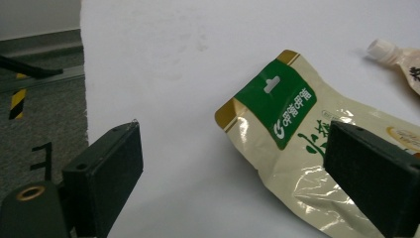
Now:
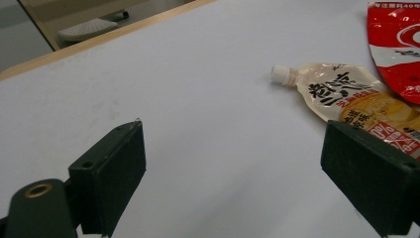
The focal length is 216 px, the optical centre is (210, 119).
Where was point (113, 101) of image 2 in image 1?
[200, 35]
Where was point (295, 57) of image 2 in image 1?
[392, 40]
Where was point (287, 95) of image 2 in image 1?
[382, 73]
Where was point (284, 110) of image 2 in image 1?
[379, 85]
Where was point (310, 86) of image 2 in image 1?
[411, 69]
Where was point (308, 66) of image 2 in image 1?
[410, 50]
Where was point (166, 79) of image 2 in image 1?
[254, 29]
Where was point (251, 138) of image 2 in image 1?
[343, 100]
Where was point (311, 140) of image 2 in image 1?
[408, 118]
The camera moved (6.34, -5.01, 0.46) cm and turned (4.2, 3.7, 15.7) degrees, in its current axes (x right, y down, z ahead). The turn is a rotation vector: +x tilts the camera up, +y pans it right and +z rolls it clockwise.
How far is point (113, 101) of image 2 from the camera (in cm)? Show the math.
In image 1: (200, 35)
Lens distortion: small
Corrected for the turn = (200, 35) rotated by (-4.2, -3.7, -15.7) degrees = (167, 60)
Disparity in x = 167 − 113 = 54 px
Pixels from centre = 167 − 210 = -43 px
Depth = (focal length × move right − pixels from centre × move ahead) ÷ disparity = (216 × 6.34 − (-43) × 0.46) ÷ 54 = (1369.44 − (-19.78)) ÷ 54 = 1389.22 ÷ 54 = 25.7 cm
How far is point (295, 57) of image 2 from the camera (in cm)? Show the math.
In image 1: (392, 40)
Lens distortion: small
Corrected for the turn = (392, 40) rotated by (-4.2, -3.7, -15.7) degrees = (341, 20)
Disparity in x = 341 − 295 = 46 px
Pixels from centre = 341 − 210 = 131 px
Depth = (focal length × move right − pixels from centre × move ahead) ÷ disparity = (216 × 6.34 − 131 × 0.46) ÷ 46 = (1369.44 − 60.26) ÷ 46 = 1309.18 ÷ 46 = 28.5 cm
